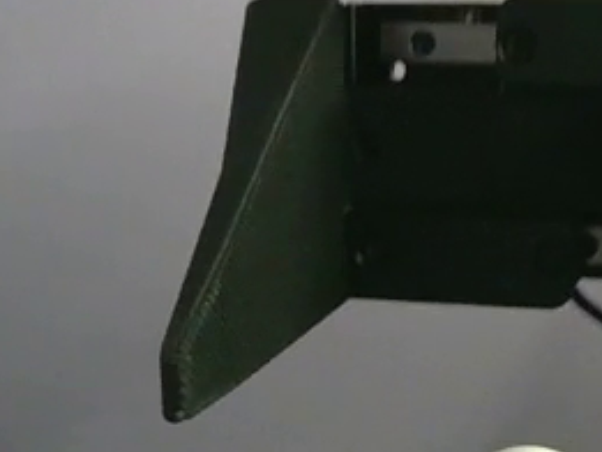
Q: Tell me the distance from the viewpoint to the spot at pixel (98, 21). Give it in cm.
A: 74.5
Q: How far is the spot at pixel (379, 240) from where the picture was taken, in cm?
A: 22.7
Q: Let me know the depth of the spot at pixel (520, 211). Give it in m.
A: 0.219
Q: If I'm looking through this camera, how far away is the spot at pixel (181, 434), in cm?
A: 81.0
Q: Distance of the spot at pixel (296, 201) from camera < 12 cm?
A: No.
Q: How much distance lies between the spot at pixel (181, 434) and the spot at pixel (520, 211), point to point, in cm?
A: 62.6
